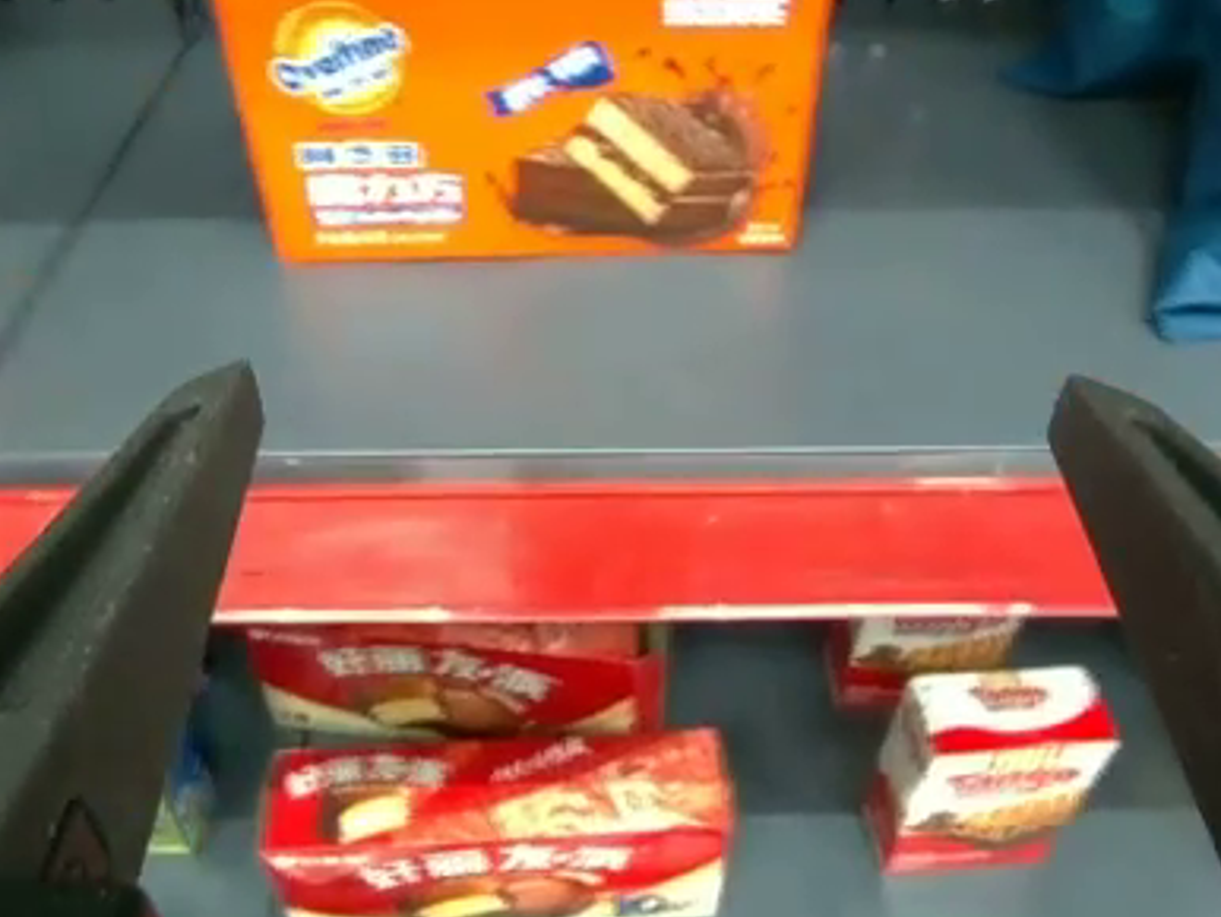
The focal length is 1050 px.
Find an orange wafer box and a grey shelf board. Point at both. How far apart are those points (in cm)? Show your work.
Orange wafer box: at (526, 80), depth ≈ 31.9 cm
Grey shelf board: at (880, 349), depth ≈ 33.1 cm
Offset across the image ≈ 13.8 cm
Depth offset = 33.1 - 31.9 = 1.2 cm
Total distance = √(offset across the image² + depth offset²) = √(13.8² + 1.2²) = 13.9 cm
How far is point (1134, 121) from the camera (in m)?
0.45
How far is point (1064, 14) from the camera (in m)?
0.47
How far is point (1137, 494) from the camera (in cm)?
10.4
